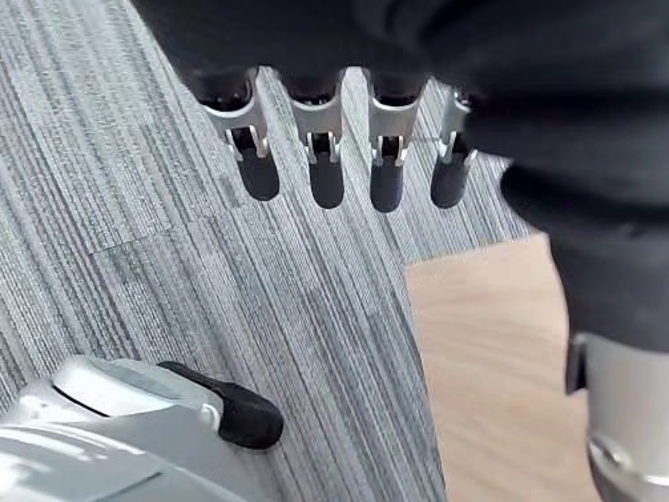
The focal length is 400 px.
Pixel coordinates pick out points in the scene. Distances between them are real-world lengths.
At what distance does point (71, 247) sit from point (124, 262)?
0.198 feet

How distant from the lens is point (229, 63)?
7.8 cm

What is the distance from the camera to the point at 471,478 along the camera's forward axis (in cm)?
51.7

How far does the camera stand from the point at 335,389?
0.606 metres

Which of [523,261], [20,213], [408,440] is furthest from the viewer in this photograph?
[408,440]

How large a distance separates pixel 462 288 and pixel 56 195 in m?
0.514

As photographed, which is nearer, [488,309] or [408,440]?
[488,309]

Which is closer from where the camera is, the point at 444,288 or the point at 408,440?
the point at 444,288

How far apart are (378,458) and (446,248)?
36.8 centimetres

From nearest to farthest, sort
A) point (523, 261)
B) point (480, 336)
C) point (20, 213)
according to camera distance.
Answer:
point (523, 261) < point (480, 336) < point (20, 213)

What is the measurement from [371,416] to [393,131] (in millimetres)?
561

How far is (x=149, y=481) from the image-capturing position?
14.9 cm

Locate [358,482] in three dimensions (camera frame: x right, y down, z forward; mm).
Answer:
(37, 355, 596)

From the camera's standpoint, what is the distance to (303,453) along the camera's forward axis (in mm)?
579

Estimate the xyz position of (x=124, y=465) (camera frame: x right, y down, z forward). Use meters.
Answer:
(-0.079, 0.082, 0.157)

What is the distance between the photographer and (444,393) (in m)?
0.547

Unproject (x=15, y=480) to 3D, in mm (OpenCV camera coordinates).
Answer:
(-99, 72, 131)

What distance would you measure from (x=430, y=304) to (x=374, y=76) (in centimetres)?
47.5

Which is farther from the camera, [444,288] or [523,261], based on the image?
[444,288]

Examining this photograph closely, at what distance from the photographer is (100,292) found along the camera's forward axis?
53.8 centimetres

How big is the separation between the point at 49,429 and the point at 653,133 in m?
0.220

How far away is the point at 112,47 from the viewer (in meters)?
0.590

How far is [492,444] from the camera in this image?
46.0cm
